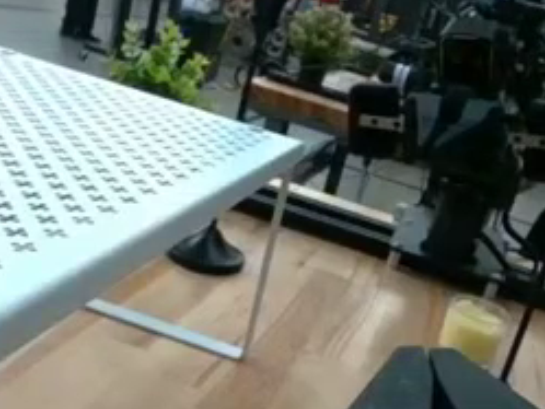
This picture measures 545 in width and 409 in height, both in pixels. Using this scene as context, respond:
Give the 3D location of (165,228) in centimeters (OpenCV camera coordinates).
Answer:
(-3.9, 1.0, 27.3)

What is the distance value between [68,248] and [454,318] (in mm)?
398

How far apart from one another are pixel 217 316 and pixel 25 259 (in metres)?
0.338

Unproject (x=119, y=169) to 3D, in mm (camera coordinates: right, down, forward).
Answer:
(-64, -14, 315)

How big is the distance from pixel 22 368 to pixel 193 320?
0.436 ft

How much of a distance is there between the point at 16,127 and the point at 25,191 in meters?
0.083

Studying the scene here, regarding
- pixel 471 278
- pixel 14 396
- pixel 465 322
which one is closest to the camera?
pixel 14 396

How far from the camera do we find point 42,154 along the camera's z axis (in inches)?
12.31

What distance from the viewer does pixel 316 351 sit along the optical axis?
517 millimetres

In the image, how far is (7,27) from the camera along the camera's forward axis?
3.460 m

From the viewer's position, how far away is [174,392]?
43.5 centimetres

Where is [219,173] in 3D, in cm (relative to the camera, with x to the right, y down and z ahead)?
(-2.4, -1.4, 34.4)

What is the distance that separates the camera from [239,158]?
377 millimetres

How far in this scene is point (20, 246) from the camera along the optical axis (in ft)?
0.729

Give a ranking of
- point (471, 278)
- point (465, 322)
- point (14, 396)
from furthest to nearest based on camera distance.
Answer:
point (471, 278) > point (465, 322) > point (14, 396)

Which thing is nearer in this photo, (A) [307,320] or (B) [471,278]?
(A) [307,320]

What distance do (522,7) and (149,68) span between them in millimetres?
309

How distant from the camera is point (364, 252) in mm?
771

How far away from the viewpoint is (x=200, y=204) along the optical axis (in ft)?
0.988

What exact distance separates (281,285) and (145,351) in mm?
178

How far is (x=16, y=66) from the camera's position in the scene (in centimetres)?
46.6

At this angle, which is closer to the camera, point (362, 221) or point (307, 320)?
point (307, 320)
